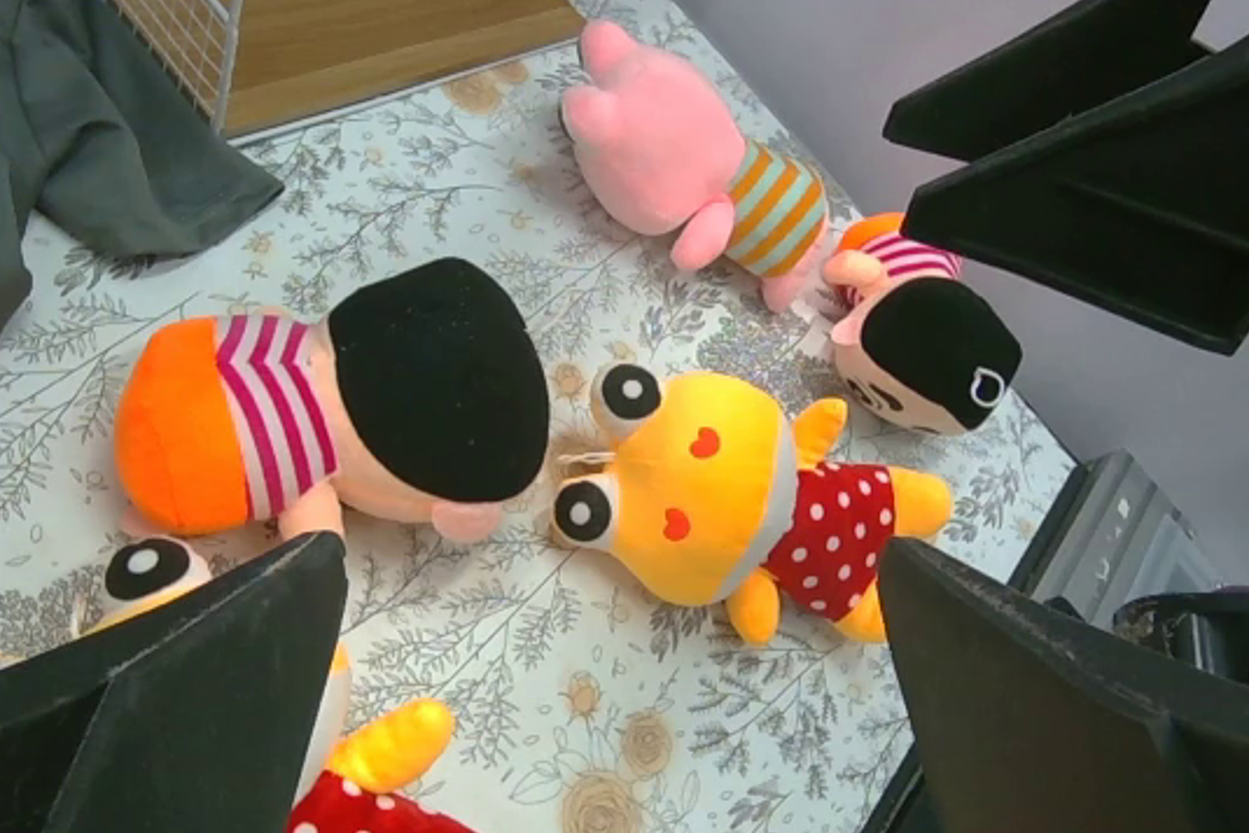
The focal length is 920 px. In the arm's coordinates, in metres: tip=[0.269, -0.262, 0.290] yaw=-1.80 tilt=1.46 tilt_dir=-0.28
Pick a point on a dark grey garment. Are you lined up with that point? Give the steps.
Dark grey garment: pixel (26, 96)
Spot straight below the gripper: (323, 789)
Gap right in the image ≈ -0.175 m
Gap up in the image ≈ 0.274 m
Image right, in the arm's axes = (cos(yaw), sin(yaw)) = (cos(-1.80), sin(-1.80)) = (-0.227, -0.974)
Image up, in the arm's axes = (-sin(yaw), cos(yaw)) = (0.974, -0.227)
Move = gap right × image right + gap up × image up = -0.175 × (-0.227, -0.974) + 0.274 × (0.974, -0.227) = (0.307, 0.108) m
Goal = tip + move = (0.269, -0.262) + (0.307, 0.108) = (0.576, -0.154) m
Length of the move = √(0.307² + 0.108²) = 0.325 m
Lined up (within 0.02 m)? 0.325 ≥ 0.02, so no
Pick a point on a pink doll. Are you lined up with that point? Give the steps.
Pink doll: pixel (666, 157)
Spot straight below the gripper: (323, 789)
Gap right in the image ≈ 0.126 m
Gap up in the image ≈ 0.360 m
Image right, in the arm's axes = (cos(yaw), sin(yaw)) = (cos(-1.80), sin(-1.80)) = (-0.227, -0.974)
Image up, in the arm's axes = (-sin(yaw), cos(yaw)) = (0.974, -0.227)
Move = gap right × image right + gap up × image up = 0.126 × (-0.227, -0.974) + 0.360 × (0.974, -0.227) = (0.322, -0.204) m
Goal = tip + move = (0.269, -0.262) + (0.322, -0.204) = (0.591, -0.466) m
Length of the move = √(0.322² + (-0.204)²) = 0.381 m
Lined up (within 0.02 m)? 0.381 ≥ 0.02, so no
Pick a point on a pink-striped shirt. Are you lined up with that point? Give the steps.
Pink-striped shirt: pixel (281, 430)
Spot straight below the gripper: (323, 789)
Gap right in the image ≈ -0.040 m
Gap up in the image ≈ 0.123 m
Image right, in the arm's axes = (cos(yaw), sin(yaw)) = (cos(-1.80), sin(-1.80)) = (-0.227, -0.974)
Image up, in the arm's axes = (-sin(yaw), cos(yaw)) = (0.974, -0.227)
Move = gap right × image right + gap up × image up = -0.040 × (-0.227, -0.974) + 0.123 × (0.974, -0.227) = (0.129, 0.011) m
Goal = tip + move = (0.269, -0.262) + (0.129, 0.011) = (0.398, -0.251) m
Length of the move = √(0.129² + 0.011²) = 0.129 m
Lined up (within 0.02 m)? 0.129 ≥ 0.02, so no
